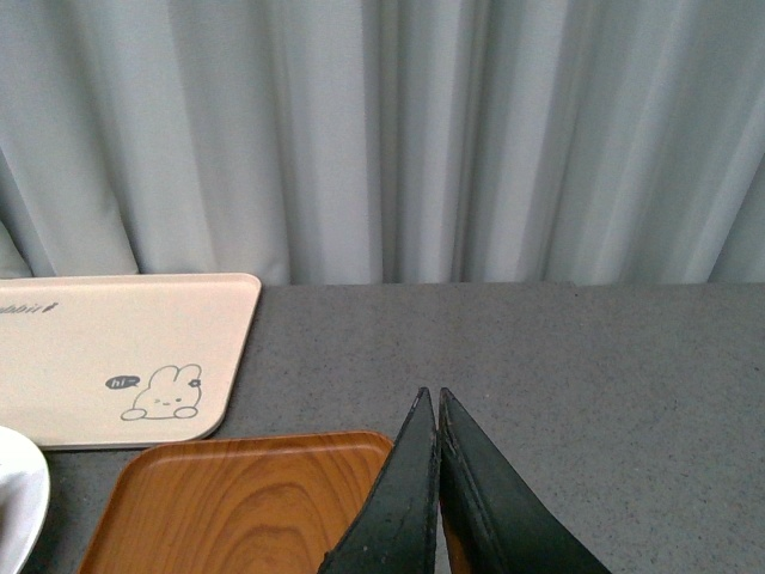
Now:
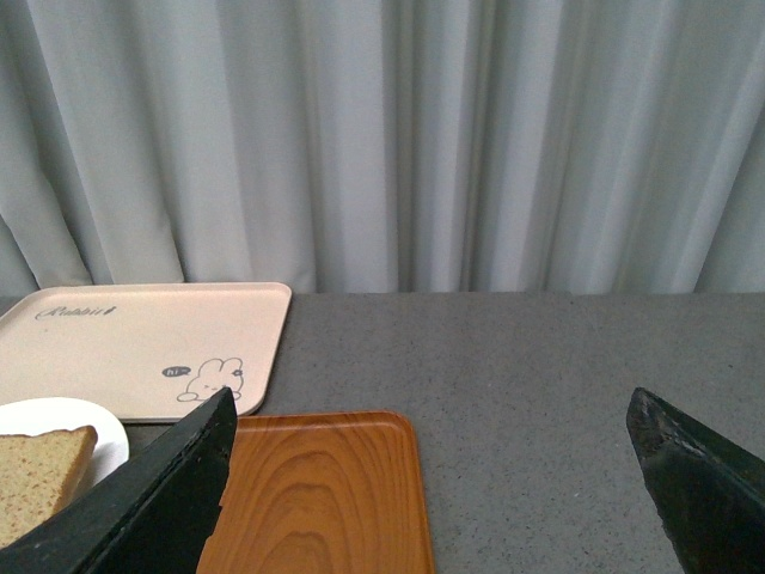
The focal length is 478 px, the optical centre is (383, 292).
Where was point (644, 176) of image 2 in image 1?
[660, 152]
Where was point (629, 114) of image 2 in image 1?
[647, 79]
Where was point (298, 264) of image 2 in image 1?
[268, 253]
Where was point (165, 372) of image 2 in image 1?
[109, 383]
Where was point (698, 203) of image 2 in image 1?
[718, 184]
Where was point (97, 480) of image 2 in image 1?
[6, 531]
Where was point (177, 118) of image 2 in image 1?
[118, 81]
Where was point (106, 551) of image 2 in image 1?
on the gripper
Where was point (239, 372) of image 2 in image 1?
[197, 382]
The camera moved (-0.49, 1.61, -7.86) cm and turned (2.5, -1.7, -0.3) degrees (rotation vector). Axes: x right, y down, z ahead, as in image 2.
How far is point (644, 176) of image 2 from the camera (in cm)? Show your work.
In image 1: (660, 152)
Lens distortion: small
With the camera's turn undone = (660, 152) rotated by (-2.5, 1.7, 0.3) degrees = (677, 174)
Shift in x = 677 - 644 = 33 px
Pixels from centre = 677 - 383 = 294 px
Depth = (focal length × move right - pixels from centre × move ahead) / shift = (478 × (-0.49) - 294 × (-7.86)) / 33 = (-234.22 - (-2310.84)) / 33 = 2076.62 / 33 = 62.9 cm
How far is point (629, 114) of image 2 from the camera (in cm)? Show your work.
In image 1: (647, 79)
Lens distortion: small
With the camera's turn undone = (647, 79) rotated by (-2.5, 1.7, 0.3) degrees = (662, 102)
Shift in x = 662 - 629 = 33 px
Pixels from centre = 662 - 383 = 279 px
Depth = (focal length × move right - pixels from centre × move ahead) / shift = (478 × (-0.49) - 279 × (-7.86)) / 33 = (-234.22 - (-2192.94)) / 33 = 1958.72 / 33 = 59.4 cm
